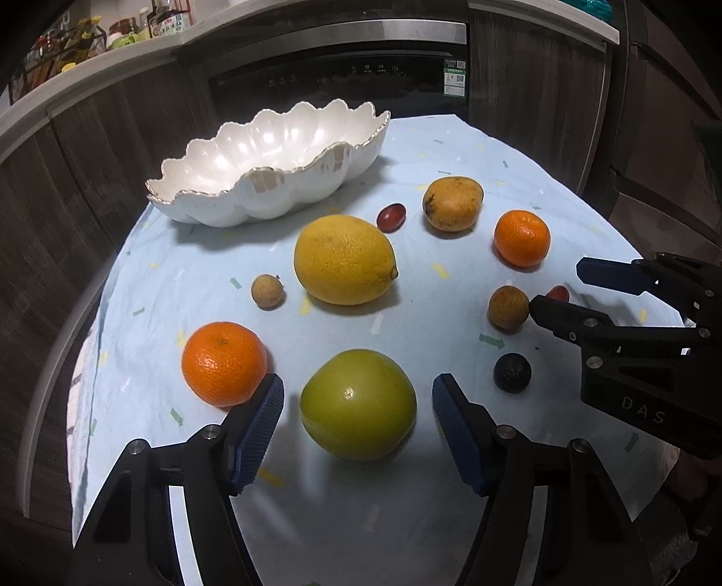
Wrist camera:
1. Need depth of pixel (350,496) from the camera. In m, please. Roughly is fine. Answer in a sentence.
Relative to the camera, pixel (350,496) sits at a depth of 0.10 m.
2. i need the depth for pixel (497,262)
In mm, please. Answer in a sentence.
The estimated depth of pixel (497,262) from the camera is 186 mm.
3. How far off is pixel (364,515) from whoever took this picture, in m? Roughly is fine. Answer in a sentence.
Pixel (364,515) sits 0.10 m from the camera.
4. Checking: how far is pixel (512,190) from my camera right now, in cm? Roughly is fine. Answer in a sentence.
The distance between the lens and pixel (512,190) is 25 cm.
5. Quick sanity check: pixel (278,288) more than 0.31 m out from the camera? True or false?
False.
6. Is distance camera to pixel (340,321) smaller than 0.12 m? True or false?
False.
